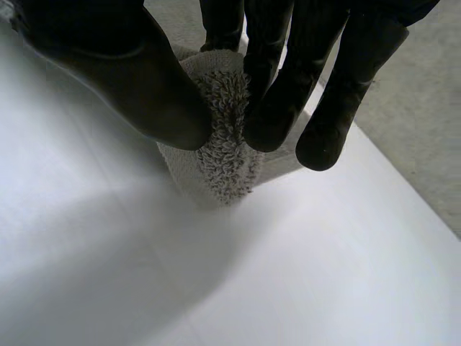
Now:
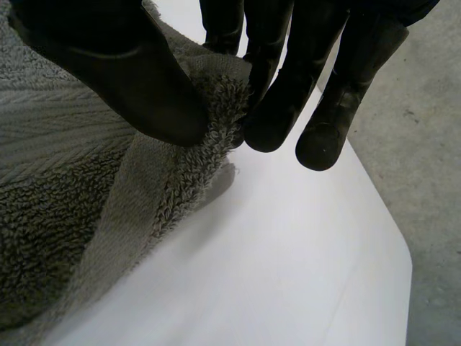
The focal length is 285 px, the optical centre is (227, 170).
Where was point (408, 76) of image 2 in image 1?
[458, 117]
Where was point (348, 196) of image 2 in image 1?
[423, 237]
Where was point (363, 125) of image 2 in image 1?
[420, 166]
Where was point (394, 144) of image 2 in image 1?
[457, 181]
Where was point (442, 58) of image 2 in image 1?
out of view
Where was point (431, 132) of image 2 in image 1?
out of view
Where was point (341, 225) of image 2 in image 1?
[425, 268]
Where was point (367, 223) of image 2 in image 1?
[449, 263]
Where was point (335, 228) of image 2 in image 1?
[419, 271]
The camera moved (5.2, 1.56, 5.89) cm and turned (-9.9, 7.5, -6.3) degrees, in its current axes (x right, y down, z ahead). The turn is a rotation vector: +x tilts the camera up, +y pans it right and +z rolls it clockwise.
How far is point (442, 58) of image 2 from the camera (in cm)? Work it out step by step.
Match in image 1: out of view, so can't triangulate
Depth: about 42.0 cm
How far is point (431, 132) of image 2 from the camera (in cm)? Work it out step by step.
Match in image 1: out of view, so can't triangulate
Depth: about 45.8 cm
